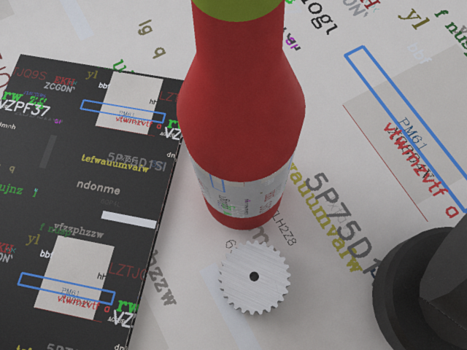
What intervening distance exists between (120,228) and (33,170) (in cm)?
8.6

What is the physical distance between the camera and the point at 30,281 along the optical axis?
0.30m

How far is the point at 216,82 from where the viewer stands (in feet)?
0.49

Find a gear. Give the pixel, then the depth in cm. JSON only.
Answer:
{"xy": [255, 265], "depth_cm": 28.3}

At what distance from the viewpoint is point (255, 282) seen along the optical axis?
279 mm

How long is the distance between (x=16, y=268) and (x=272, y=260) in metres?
0.18

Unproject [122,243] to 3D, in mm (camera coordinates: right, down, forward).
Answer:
(-81, 50, 304)

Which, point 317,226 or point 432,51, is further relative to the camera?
point 432,51

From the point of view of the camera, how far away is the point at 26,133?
33.6 cm

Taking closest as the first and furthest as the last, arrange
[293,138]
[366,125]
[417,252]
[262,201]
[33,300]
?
[293,138], [262,201], [417,252], [33,300], [366,125]

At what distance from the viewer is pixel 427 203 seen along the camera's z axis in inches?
12.52

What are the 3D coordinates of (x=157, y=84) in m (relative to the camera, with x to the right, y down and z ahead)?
(-0.063, -0.075, 0.348)

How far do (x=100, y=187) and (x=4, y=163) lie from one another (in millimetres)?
80

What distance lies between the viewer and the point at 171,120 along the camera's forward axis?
1.103 feet

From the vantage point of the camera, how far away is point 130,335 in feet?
0.96

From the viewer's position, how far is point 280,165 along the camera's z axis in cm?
20.3

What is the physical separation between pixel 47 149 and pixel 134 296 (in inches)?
5.36

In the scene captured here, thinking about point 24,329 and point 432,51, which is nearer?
point 24,329
